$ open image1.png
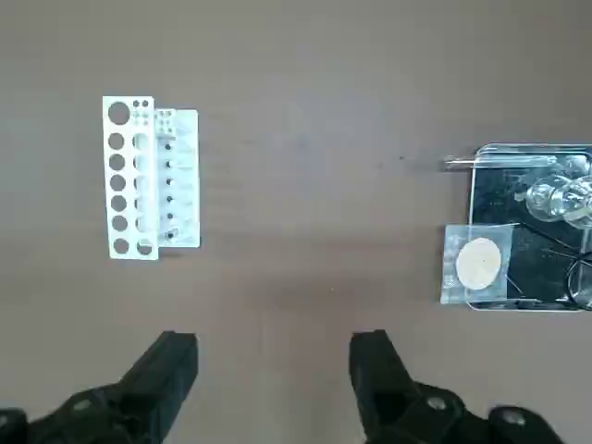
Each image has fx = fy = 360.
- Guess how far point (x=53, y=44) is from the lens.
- 55.9 cm
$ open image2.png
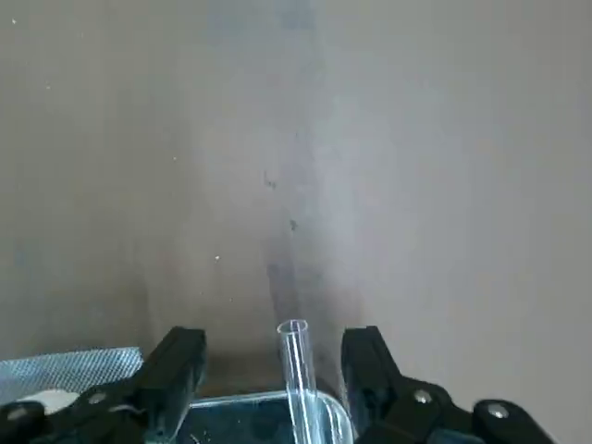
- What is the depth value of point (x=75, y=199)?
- 25.4 cm
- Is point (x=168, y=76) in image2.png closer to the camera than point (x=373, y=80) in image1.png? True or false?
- true
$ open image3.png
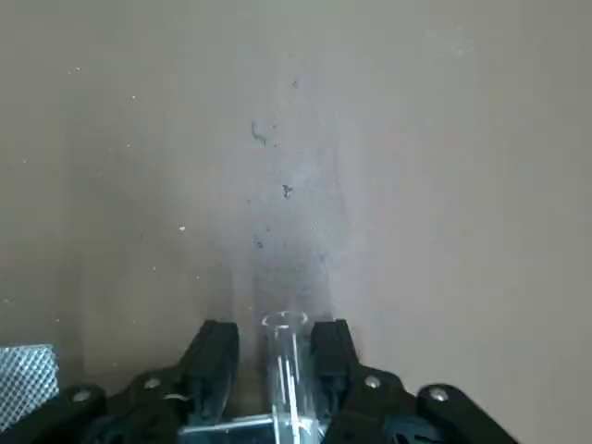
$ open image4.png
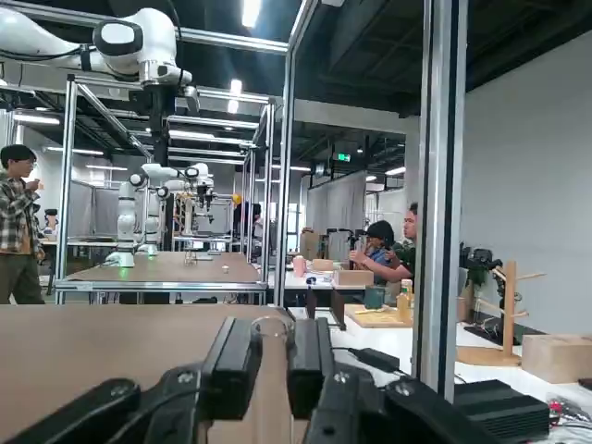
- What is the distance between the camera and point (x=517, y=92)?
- 405.5 cm
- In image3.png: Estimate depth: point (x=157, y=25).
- 19.9 cm
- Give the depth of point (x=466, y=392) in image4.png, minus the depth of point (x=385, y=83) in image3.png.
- 46.8 cm
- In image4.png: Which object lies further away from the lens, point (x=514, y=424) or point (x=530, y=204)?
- point (x=530, y=204)
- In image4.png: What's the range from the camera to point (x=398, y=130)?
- 575.2 cm
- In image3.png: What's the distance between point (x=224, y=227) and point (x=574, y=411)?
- 20.9 cm
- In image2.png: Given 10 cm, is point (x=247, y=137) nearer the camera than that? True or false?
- false
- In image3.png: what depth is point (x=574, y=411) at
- 18.8 cm
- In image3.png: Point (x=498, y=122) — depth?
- 20.7 cm
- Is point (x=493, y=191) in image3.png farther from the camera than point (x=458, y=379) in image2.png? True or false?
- false
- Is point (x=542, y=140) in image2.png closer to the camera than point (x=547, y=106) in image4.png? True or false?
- true
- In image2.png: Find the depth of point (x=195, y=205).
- 25.4 cm
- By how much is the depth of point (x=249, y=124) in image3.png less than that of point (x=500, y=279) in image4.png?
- 96.6 cm
